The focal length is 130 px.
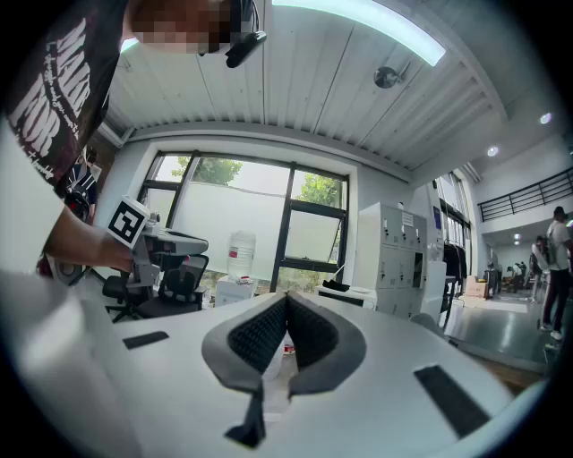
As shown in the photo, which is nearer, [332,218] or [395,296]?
[395,296]

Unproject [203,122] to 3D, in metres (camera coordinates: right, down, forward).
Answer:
(-1.252, -1.584, 1.566)

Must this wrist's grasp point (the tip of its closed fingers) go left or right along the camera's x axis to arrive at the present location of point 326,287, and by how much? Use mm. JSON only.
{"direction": "right", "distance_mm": 294}

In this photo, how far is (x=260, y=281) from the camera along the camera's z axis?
1699 mm

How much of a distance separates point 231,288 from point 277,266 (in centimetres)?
71.2

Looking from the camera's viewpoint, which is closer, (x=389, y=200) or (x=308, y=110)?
(x=308, y=110)

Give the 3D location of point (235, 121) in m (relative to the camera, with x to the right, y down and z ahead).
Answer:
(-0.740, -1.527, 1.609)

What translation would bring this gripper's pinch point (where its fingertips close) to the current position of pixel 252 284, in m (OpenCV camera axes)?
(-0.317, 0.505, 1.107)

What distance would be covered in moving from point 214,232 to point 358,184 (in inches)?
84.39

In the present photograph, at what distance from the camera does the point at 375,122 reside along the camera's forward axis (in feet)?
4.14

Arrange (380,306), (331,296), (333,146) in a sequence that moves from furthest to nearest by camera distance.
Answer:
(333,146), (380,306), (331,296)

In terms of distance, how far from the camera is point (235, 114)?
1496 mm

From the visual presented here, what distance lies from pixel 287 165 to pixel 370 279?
190.0 centimetres

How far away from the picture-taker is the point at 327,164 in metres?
1.92

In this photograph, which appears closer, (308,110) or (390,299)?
(390,299)

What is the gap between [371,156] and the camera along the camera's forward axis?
176.2 centimetres

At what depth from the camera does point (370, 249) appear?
1.30 metres

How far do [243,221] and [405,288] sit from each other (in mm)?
2147

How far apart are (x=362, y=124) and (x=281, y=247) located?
76.38 inches

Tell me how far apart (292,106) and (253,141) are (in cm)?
70.5

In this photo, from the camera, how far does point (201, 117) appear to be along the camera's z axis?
1.48 metres

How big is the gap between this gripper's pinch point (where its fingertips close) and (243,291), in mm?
1187

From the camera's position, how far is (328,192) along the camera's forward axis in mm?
2097

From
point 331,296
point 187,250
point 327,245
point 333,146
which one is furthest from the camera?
point 327,245

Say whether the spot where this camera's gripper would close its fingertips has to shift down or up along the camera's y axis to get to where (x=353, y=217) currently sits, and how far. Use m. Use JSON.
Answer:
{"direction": "up", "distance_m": 0.165}

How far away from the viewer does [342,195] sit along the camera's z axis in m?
2.10

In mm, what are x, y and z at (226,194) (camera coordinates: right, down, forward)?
(-861, -458, 1859)
